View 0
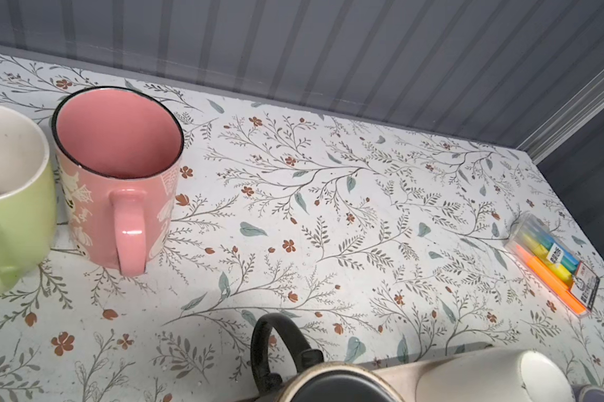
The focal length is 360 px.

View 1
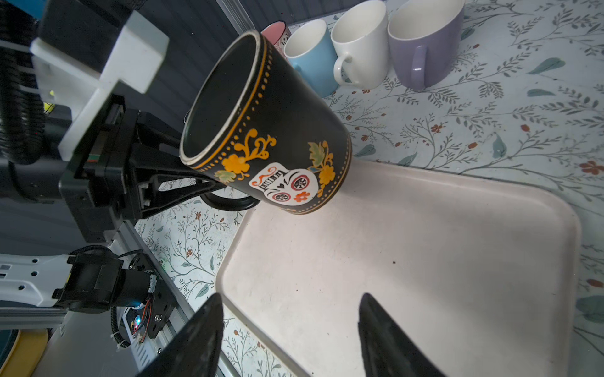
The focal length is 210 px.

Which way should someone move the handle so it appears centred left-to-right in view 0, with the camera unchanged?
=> Right.
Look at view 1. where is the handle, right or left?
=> Right.
